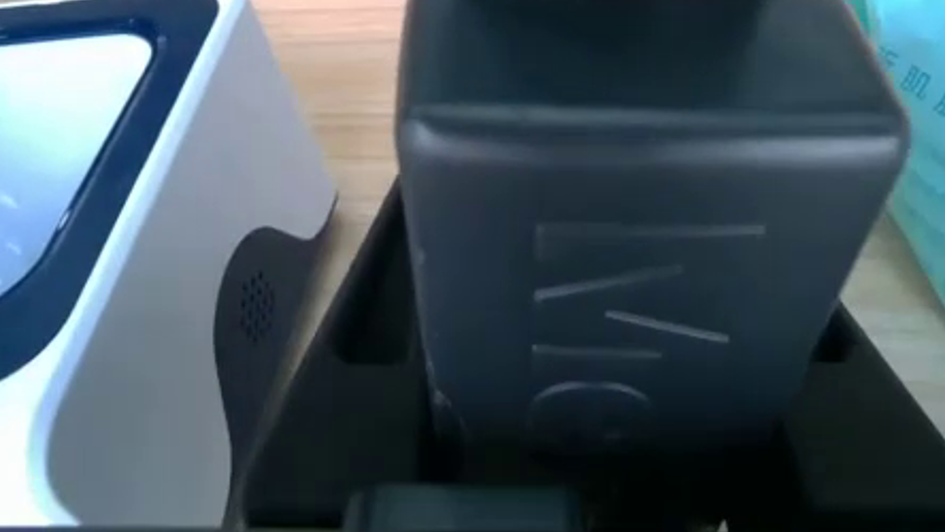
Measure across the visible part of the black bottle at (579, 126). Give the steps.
Physical span ≈ 3.7 cm
Edge pixels: (399, 126), (905, 126)
Span in pixels = 905 − 399 = 506 px
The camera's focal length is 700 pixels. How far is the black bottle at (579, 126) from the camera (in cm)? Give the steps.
Depth = focal length × physical span / span in pixels = 700 × 3.7 / 506 = 5.1 cm
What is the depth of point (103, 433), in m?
0.097
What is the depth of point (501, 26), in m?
0.056
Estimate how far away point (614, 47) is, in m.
0.055
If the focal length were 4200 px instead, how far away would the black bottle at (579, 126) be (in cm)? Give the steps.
Depth = focal length × physical span / span in pixels = 4200 × 3.7 / 506 = 30.7 cm
